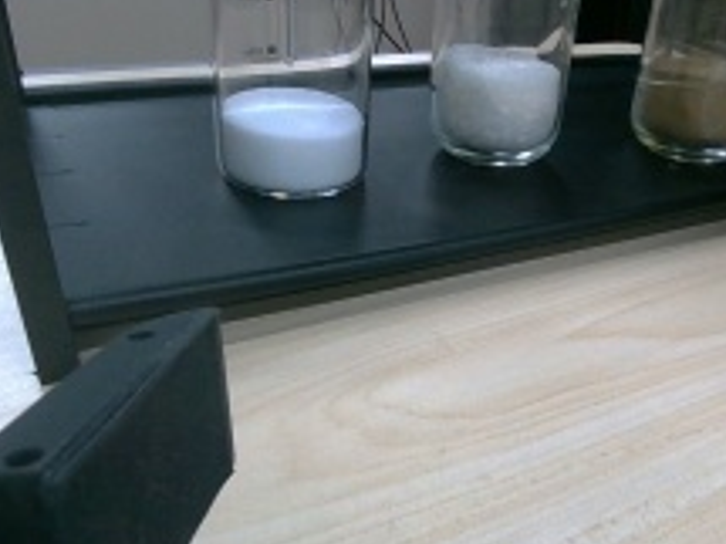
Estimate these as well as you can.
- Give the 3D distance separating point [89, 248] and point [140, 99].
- roughly 14.7 cm
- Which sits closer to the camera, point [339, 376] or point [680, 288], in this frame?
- Point [339, 376] is nearer the lens.
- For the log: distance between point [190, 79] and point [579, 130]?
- That's roughly 20.2 cm.
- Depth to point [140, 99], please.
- Approximately 37.5 cm.
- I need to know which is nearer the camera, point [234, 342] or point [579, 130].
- That would be point [234, 342].
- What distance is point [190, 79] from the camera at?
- Point [190, 79] sits about 39.5 cm away.
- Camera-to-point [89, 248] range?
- It's about 25.1 cm away.
